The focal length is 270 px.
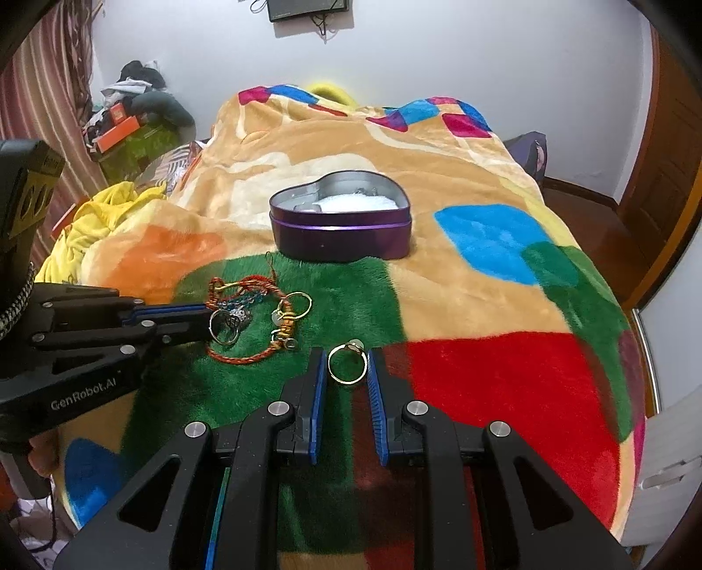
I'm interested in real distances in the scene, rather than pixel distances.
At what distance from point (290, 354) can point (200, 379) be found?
5.2cm

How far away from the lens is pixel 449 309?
5.26 inches

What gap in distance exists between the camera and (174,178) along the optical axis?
62.6 centimetres

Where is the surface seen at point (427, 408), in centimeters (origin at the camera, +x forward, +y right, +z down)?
(7.6, 2.7, 3.7)

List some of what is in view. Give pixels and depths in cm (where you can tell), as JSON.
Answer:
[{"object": "colourful fleece blanket", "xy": [483, 281], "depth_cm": 15.0}, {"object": "gold ring", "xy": [347, 366]}]

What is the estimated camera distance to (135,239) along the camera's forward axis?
0.193 metres

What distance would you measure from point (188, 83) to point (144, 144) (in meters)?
0.475

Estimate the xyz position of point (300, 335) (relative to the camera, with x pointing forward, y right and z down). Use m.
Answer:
(0.143, -0.022, 0.024)

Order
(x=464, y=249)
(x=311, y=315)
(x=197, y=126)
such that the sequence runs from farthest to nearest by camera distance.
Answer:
(x=197, y=126) > (x=464, y=249) > (x=311, y=315)

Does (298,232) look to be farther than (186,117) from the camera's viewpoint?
No

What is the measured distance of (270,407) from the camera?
0.077 meters

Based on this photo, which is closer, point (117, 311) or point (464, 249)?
point (117, 311)

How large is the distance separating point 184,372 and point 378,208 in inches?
6.84

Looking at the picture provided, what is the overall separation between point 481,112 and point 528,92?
0.334 meters

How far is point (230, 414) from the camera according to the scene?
112 mm

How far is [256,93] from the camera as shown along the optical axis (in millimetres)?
548

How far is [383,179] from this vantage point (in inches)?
8.33

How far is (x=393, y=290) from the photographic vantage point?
150mm
